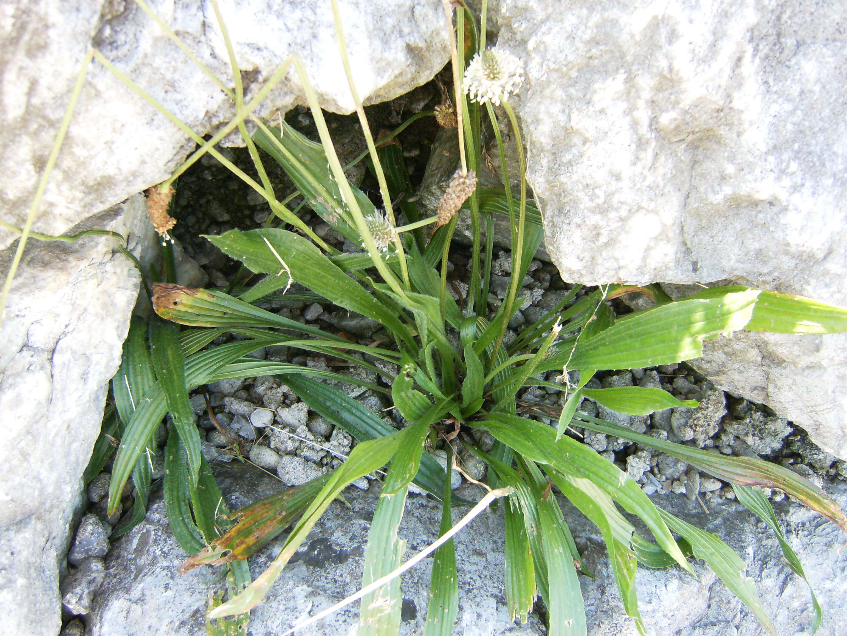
farther object (the white flowering spike located at (x=493, y=76) | pixel (x=111, y=310)):
Pixel (x=111, y=310).
larger camera distance the dried flower spike located at (x=456, y=196) or the small pebble located at (x=83, y=586):
The small pebble.
sensor-to-emerging young leaf located at (x=307, y=270) distance:
0.258 m.
spatial distance the small pebble located at (x=83, y=586) to the slender flower stem located at (x=522, y=226):
0.219 m.
